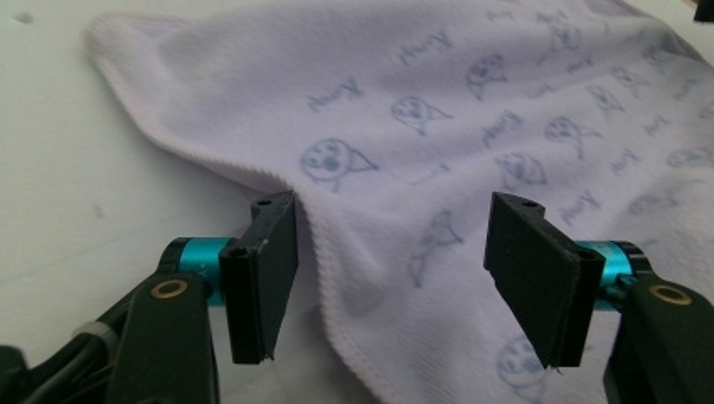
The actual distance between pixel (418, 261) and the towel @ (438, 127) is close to 7.7cm.
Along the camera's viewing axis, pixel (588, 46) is 23.2cm out.
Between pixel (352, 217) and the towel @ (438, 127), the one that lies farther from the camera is the towel @ (438, 127).
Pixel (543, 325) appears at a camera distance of 7.4cm.
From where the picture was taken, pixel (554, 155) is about 18.0cm away.
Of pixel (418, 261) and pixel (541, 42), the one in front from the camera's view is pixel (418, 261).
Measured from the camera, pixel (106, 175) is 12.2cm away.
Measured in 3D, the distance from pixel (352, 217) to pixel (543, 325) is 5.6cm.
